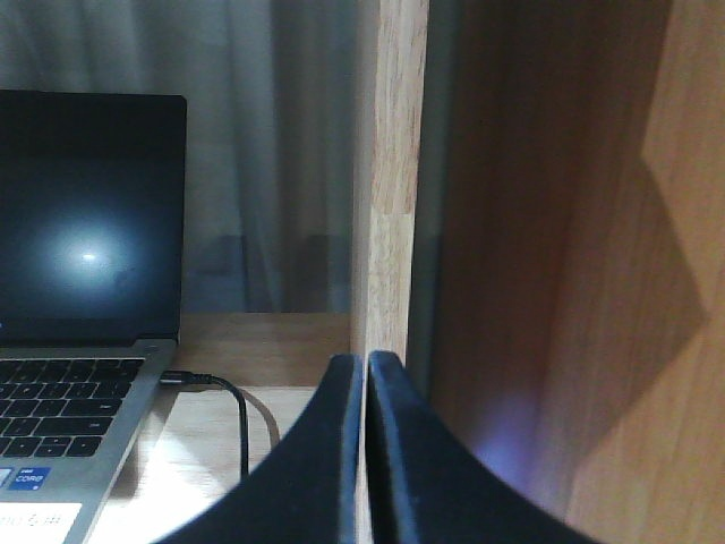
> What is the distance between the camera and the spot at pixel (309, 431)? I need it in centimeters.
8.2cm
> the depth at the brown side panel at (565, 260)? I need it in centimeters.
39.0cm
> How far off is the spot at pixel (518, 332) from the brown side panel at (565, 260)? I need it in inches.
3.7in
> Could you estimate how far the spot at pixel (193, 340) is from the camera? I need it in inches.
20.7in
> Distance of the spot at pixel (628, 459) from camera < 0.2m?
No
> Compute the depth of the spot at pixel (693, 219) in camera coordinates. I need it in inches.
10.9in
